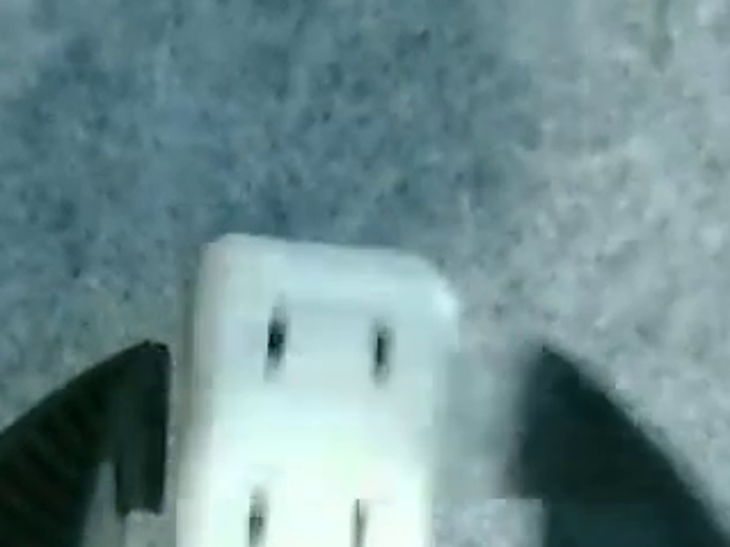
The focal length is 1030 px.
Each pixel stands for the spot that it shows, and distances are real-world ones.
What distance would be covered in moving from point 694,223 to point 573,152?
2.1 cm

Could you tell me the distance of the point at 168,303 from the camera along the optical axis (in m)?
0.13

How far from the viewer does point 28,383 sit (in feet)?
0.43

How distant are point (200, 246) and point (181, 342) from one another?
0.042 ft

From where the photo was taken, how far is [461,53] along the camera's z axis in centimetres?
13.9

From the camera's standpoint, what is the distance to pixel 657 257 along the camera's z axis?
5.94 inches

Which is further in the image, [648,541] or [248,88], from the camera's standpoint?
[248,88]

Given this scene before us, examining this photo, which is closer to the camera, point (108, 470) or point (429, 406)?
point (108, 470)

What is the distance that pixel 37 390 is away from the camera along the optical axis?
132mm

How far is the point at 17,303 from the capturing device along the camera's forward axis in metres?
0.13

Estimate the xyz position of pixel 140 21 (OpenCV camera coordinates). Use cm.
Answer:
(-2.9, -3.2, 12.9)

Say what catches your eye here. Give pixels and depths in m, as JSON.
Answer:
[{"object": "socket block", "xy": [305, 479], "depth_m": 0.125}]

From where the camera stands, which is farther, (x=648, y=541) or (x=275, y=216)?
(x=275, y=216)

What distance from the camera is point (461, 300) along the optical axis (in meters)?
0.14

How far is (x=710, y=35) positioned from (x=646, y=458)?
6.8 centimetres

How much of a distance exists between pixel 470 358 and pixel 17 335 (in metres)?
0.06

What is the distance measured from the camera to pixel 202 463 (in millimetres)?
124

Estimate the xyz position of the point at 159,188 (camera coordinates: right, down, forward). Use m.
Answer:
(-0.027, -0.011, 0.132)
